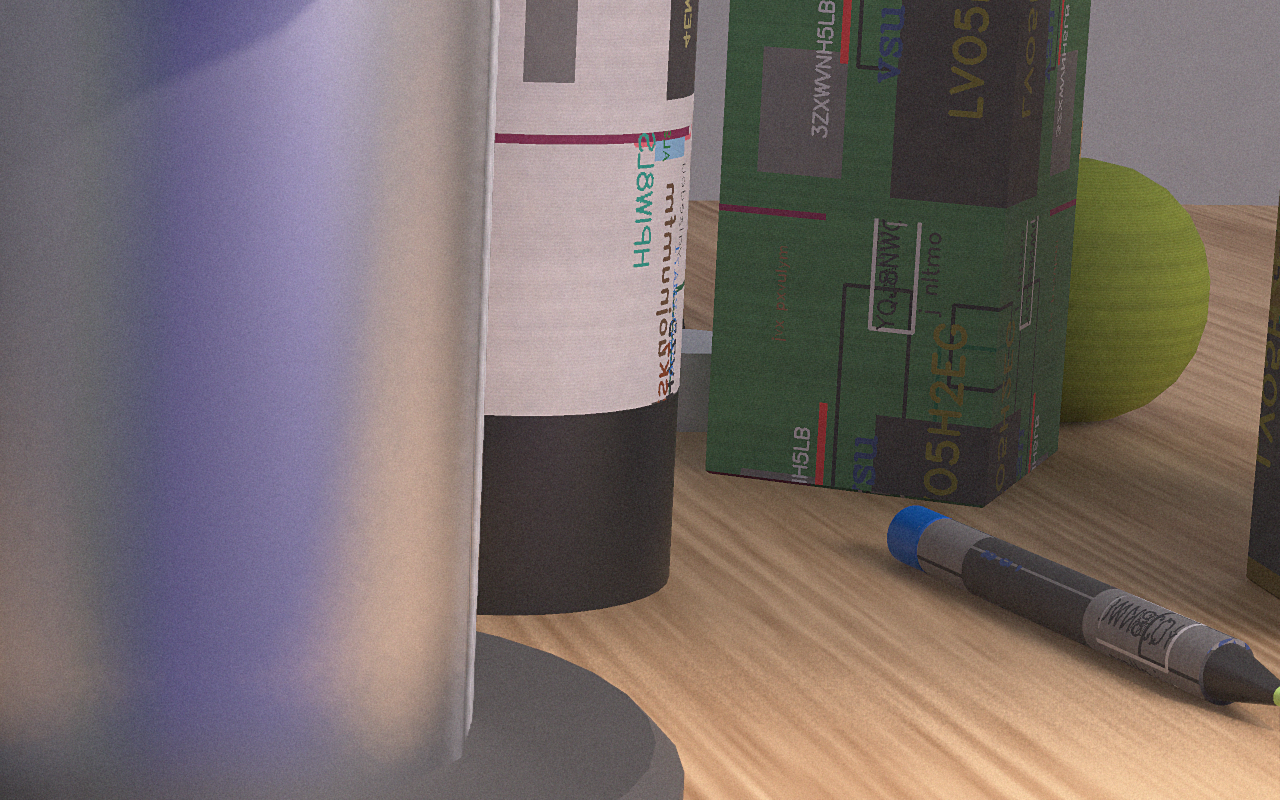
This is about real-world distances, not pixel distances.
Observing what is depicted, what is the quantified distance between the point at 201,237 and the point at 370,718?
6.5cm

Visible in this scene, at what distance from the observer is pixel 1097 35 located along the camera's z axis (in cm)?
382.0

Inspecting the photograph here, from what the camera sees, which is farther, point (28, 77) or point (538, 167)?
point (538, 167)

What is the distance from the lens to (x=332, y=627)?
379 mm

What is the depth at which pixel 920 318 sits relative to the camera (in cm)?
72.0

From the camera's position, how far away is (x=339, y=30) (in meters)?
0.364

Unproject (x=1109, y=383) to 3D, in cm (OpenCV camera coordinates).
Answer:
(12.1, -0.4, 80.1)

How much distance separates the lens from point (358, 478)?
0.377 metres

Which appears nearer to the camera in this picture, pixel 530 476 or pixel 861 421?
pixel 530 476

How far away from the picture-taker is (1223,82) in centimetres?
377.3

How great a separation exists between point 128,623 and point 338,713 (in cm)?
2.9

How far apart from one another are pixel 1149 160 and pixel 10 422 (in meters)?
3.536

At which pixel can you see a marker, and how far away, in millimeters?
[1083,609], 599 millimeters

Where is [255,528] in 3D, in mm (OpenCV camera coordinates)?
(-46, 15, 371)

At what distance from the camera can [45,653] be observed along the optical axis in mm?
373

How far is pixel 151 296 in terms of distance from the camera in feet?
1.190

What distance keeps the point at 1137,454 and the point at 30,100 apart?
18.78 inches

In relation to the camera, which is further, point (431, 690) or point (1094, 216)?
point (1094, 216)
